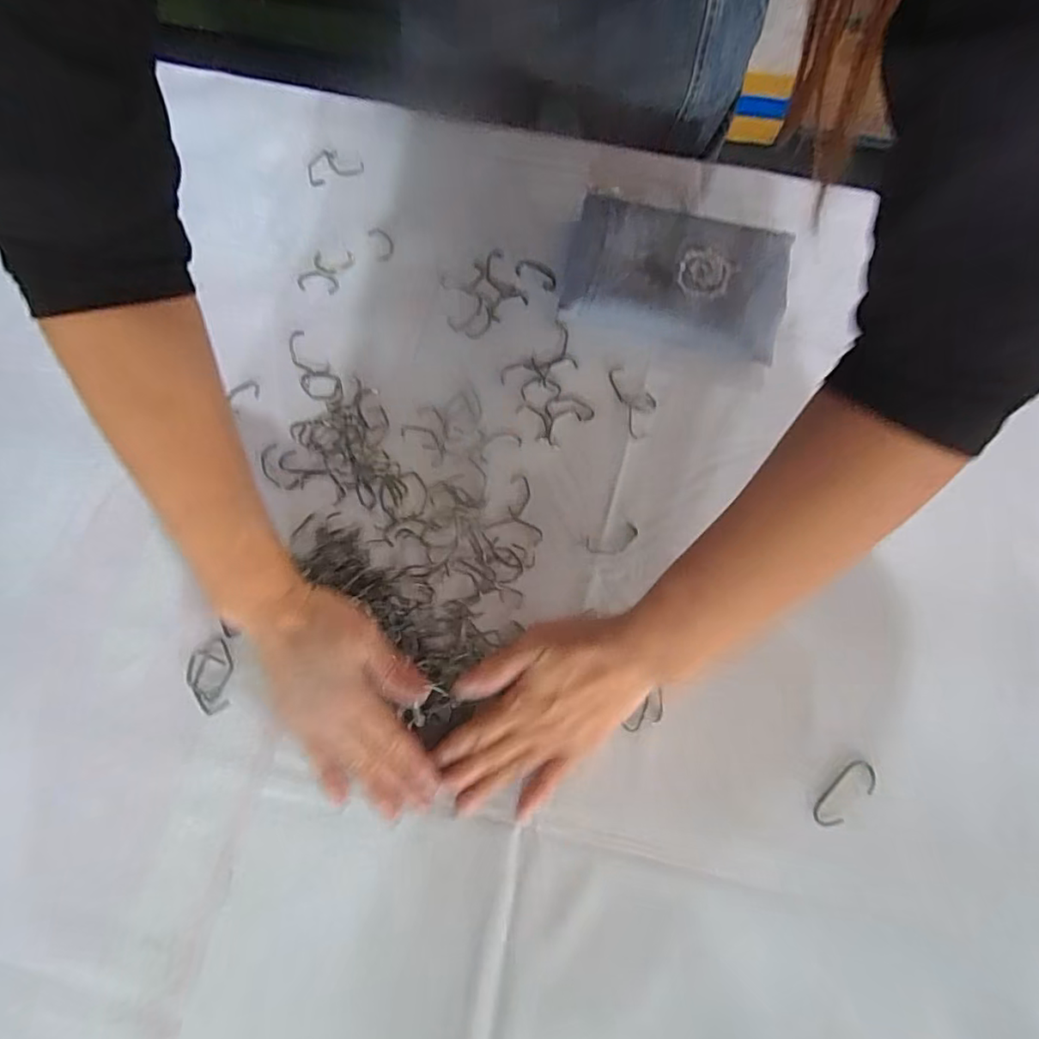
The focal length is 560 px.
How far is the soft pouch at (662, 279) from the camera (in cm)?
43.6
